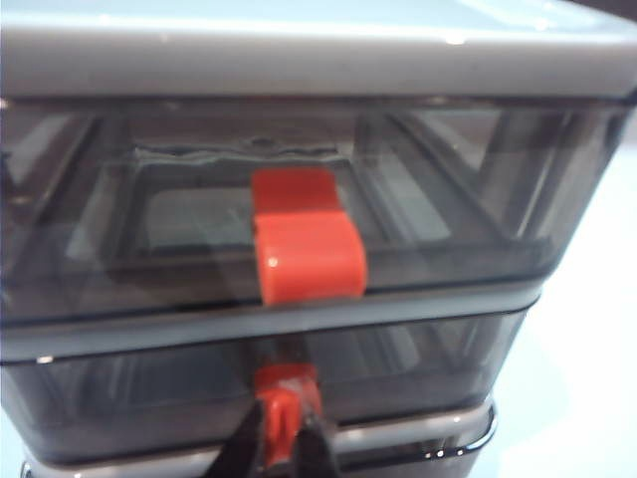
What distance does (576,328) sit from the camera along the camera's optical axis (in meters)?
0.25

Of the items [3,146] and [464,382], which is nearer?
[3,146]

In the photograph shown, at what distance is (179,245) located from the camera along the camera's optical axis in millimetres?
77

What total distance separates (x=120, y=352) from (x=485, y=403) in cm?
9.7

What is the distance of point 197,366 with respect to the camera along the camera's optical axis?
9.4 cm

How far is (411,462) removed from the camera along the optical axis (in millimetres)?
130

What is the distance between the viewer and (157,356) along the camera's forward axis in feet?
0.30

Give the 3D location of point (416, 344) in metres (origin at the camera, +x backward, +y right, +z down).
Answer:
(-0.106, 0.021, 0.024)

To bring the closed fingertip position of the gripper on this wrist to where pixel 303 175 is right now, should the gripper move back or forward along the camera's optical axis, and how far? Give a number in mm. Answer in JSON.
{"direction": "back", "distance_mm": 20}

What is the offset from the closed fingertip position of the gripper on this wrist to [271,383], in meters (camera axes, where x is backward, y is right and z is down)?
(-0.006, -0.003, -0.006)

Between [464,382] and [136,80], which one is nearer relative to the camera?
[136,80]

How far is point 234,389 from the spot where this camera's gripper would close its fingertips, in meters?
0.01

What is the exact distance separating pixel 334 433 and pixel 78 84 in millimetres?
99

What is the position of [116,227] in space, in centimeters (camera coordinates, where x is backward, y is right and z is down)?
(-7.3, -3.4, -0.2)

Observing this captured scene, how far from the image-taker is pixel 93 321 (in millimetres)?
82

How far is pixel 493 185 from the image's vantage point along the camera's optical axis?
84 millimetres

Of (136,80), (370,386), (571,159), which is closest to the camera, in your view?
(136,80)

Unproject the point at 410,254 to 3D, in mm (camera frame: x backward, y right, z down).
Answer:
(-89, 17, 3)

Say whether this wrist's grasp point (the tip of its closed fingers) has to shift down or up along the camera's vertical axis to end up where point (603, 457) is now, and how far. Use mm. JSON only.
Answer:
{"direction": "down", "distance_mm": 51}

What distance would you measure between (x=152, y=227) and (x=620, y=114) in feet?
0.27

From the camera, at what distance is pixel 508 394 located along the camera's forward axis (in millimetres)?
209

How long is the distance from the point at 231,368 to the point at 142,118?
0.183 feet

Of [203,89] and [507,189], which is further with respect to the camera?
[507,189]

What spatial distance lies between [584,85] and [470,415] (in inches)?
3.55

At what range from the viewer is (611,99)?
7.8 cm

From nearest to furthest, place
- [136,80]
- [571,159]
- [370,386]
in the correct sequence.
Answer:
1. [136,80]
2. [571,159]
3. [370,386]
